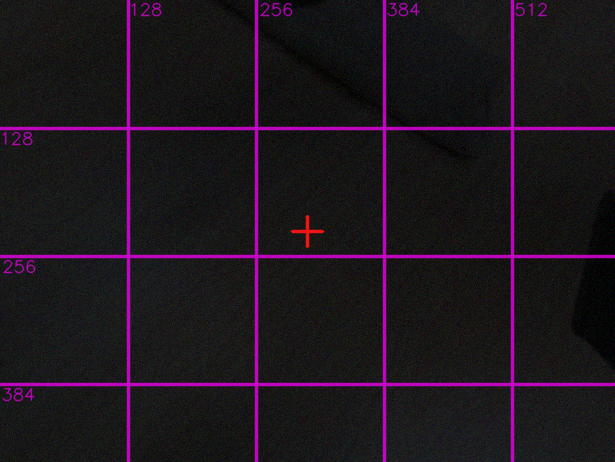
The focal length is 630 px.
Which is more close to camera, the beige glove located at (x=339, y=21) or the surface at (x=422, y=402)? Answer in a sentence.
Comparing how far the beige glove located at (x=339, y=21) and the surface at (x=422, y=402) are from the camera, the nearer is the surface at (x=422, y=402).
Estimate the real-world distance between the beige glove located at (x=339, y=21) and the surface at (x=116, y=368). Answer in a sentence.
The straight-line distance between the beige glove located at (x=339, y=21) and the surface at (x=116, y=368) is 8.0 inches.
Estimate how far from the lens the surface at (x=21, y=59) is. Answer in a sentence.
The camera's distance to the surface at (x=21, y=59) comes out to 9.6 inches.
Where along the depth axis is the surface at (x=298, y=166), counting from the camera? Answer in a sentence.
Relative to the camera, the surface at (x=298, y=166) sits at a depth of 10.2 inches.
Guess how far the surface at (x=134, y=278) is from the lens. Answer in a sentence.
The surface at (x=134, y=278) appears at a camera distance of 8.1 inches.
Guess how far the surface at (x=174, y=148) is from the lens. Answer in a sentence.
The surface at (x=174, y=148) appears at a camera distance of 9.6 inches.
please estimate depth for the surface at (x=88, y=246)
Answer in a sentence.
The z-distance from the camera to the surface at (x=88, y=246) is 8.1 inches.
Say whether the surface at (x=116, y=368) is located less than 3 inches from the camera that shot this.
no
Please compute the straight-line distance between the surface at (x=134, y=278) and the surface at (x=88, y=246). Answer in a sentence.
Measured in 3D, the distance from the surface at (x=134, y=278) to the surface at (x=88, y=246) is 0.8 inches.
